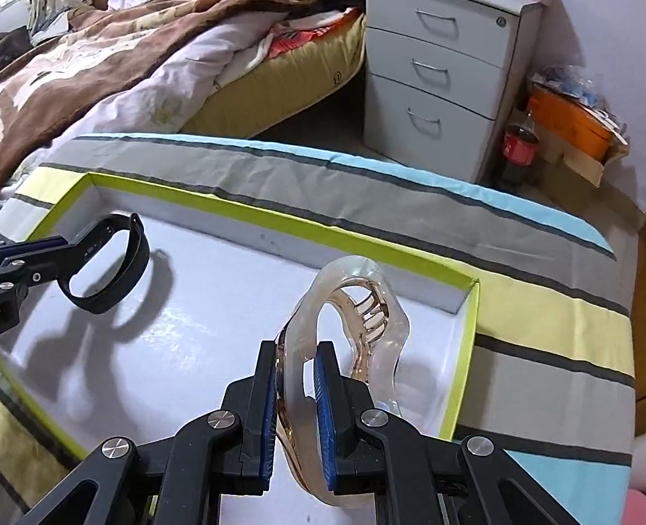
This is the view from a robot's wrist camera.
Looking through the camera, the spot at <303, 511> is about 0.124 meters away.
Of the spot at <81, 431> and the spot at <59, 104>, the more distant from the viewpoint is the spot at <59, 104>.
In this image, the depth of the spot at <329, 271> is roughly 0.129 meters.
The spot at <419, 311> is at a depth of 0.181 meters.
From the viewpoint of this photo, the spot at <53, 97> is 0.485 meters away.
